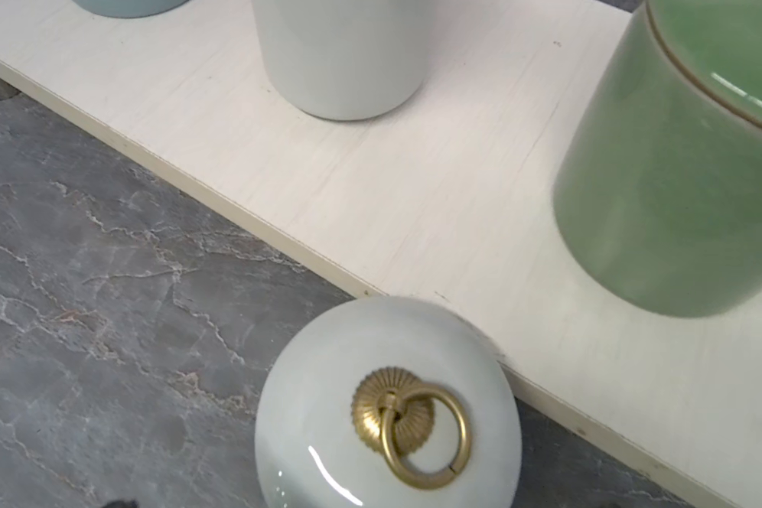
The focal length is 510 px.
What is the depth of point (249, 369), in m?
0.234
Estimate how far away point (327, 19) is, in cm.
18.0
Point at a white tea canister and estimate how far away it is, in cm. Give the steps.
Location: (385, 419)
Endpoints: (255, 443), (520, 443)
Span in the image = 520 - 255 = 265 px
Real span ≈ 7.2 cm
Distance = focal length * real span / span in the image = 510 * 7.2 / 265 = 13.9 cm
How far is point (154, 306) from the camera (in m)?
0.249
